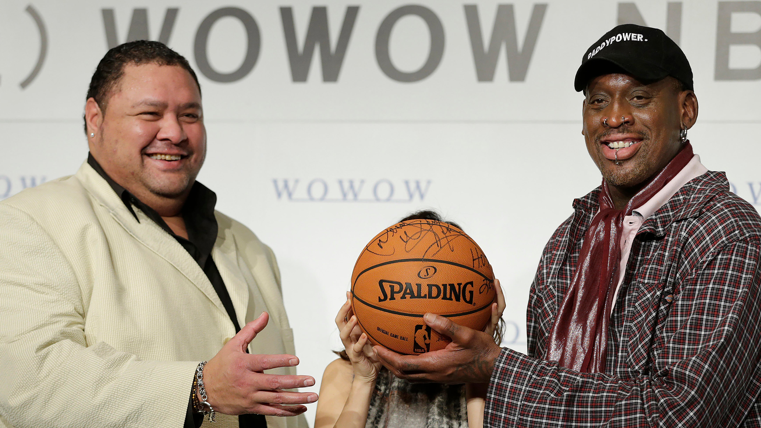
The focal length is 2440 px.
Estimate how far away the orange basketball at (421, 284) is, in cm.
385.6
